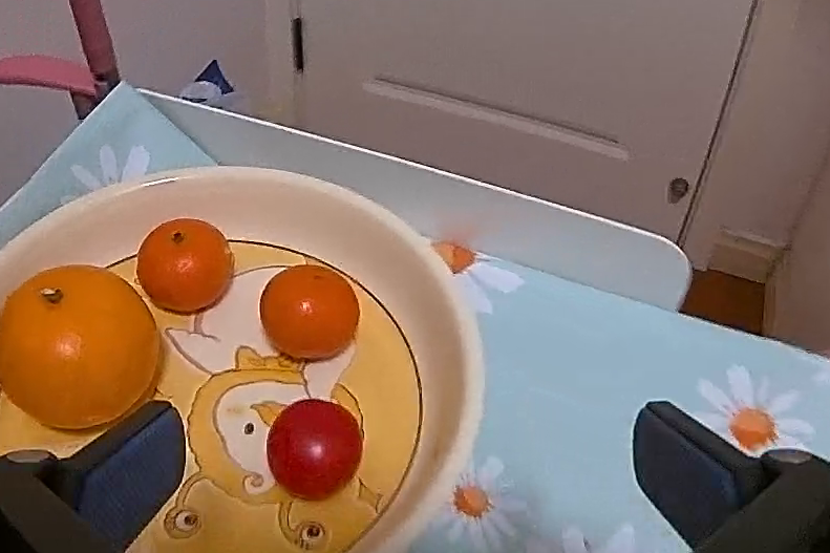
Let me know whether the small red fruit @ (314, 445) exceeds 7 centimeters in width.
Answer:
Nope
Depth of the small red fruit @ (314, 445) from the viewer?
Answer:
~9.5 inches
